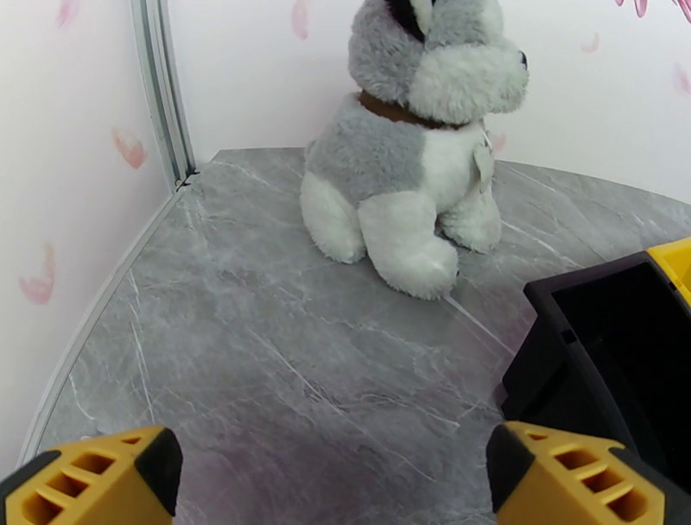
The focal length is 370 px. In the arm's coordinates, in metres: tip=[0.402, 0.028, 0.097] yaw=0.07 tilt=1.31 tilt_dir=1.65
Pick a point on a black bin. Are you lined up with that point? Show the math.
Black bin: pixel (605, 346)
Going straight down, the gripper lands at: (343, 504)
Error right in the picture ≈ 0.195 m
Error up in the picture ≈ 0.078 m
Picture right, in the arm's axes = (cos(yaw), sin(yaw)) = (cos(0.07), sin(0.07)) = (0.998, 0.070)
Picture up, in the arm's axes = (-sin(yaw), cos(yaw)) = (-0.070, 0.998)
Move = error right * picture right + error up * picture up = 0.195 * (0.998, 0.070) + 0.078 * (-0.070, 0.998) = (0.189, 0.091) m
Goal = tip + move = (0.402, 0.028) + (0.189, 0.091) = (0.591, 0.119) m
Length of the move = sqrt(0.189^2 + 0.091^2) = 0.210 m
Lined up (within 0.02 m)? 0.210 >= 0.02, so no
